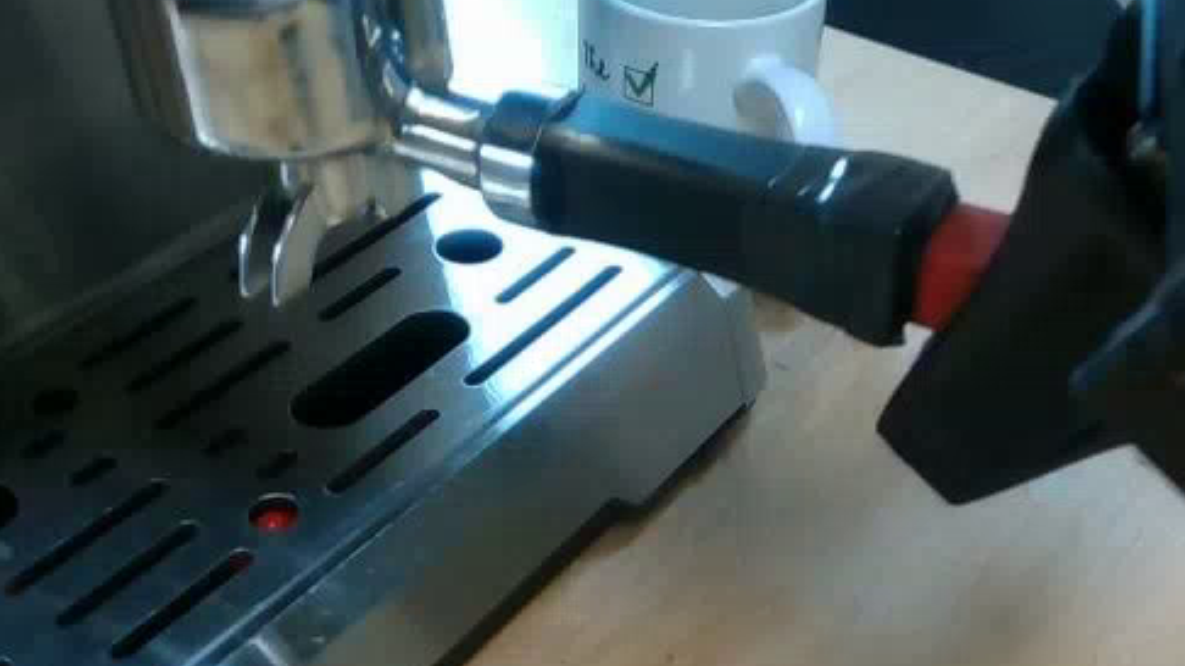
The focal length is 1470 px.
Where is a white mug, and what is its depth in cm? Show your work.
Position in the image: (701, 30)
Endpoints: (577, 4), (819, 39)
Size in the image = sqrt((819 - 577)**2 + (39 - 4)**2) = 245 px
Physical size ~ 7.6 cm
Distance = focal length * physical size / size in the image = 1470 * 7.6 / 245 = 45.6 cm
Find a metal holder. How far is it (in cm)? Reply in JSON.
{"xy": [274, 30], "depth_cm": 25.8}
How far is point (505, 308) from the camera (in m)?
0.392
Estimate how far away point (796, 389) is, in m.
0.472
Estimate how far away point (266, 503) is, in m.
0.332
